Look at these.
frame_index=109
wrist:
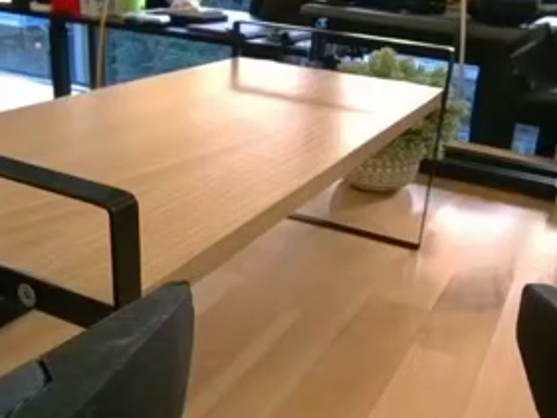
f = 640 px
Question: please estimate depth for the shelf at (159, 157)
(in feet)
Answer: 1 ft

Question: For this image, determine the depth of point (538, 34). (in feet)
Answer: 2 ft

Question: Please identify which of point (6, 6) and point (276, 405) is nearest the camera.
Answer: Point (276, 405)

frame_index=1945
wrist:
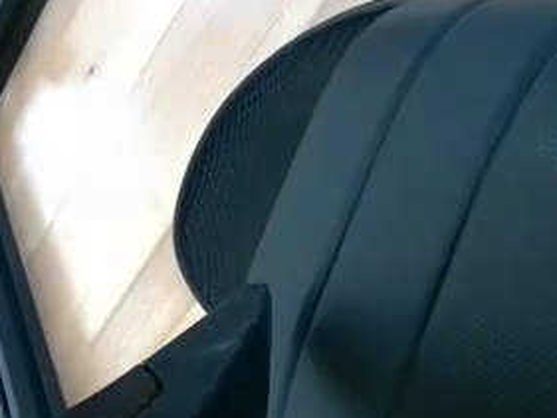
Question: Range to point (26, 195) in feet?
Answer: 1 ft

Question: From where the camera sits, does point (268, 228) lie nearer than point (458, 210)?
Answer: Nope

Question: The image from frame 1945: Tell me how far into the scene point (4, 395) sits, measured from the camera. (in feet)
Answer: 1 ft

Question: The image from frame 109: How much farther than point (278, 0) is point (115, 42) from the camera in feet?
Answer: 2 ft

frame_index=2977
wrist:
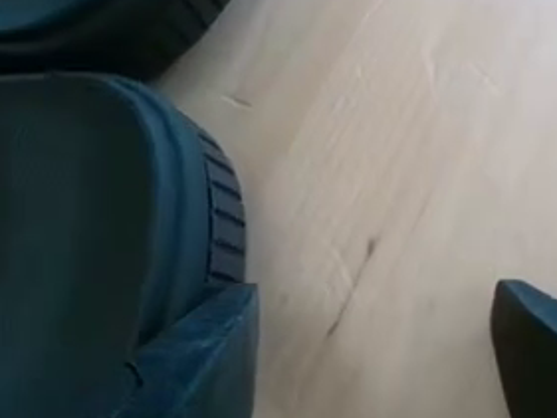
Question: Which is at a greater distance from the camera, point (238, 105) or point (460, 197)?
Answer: Point (238, 105)

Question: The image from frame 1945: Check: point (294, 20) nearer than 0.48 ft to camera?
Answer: Nope

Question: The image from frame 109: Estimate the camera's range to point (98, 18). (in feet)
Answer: 8 ft

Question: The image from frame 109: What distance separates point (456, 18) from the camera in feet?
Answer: 4 ft

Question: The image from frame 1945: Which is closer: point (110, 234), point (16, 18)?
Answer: Point (110, 234)

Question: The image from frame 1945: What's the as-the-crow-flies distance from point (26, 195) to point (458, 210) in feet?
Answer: 1 ft

